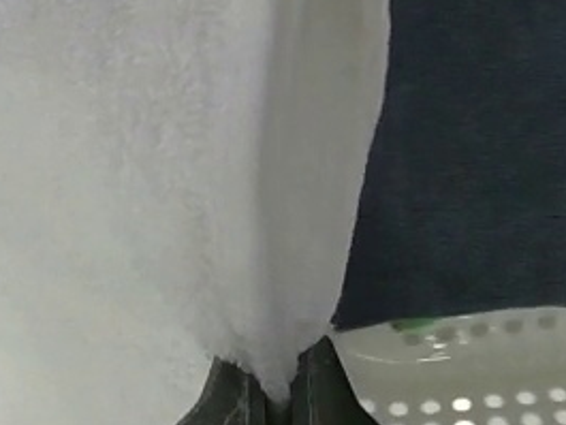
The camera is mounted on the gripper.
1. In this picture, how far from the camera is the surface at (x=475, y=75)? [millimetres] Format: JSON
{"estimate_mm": 230}
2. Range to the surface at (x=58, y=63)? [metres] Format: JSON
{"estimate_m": 0.166}
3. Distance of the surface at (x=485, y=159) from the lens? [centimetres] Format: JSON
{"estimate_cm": 23.9}
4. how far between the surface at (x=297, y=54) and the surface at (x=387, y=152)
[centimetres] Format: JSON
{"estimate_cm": 10.4}
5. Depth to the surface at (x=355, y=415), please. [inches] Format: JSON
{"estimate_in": 4.1}
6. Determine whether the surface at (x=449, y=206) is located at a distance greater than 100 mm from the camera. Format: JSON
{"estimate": true}
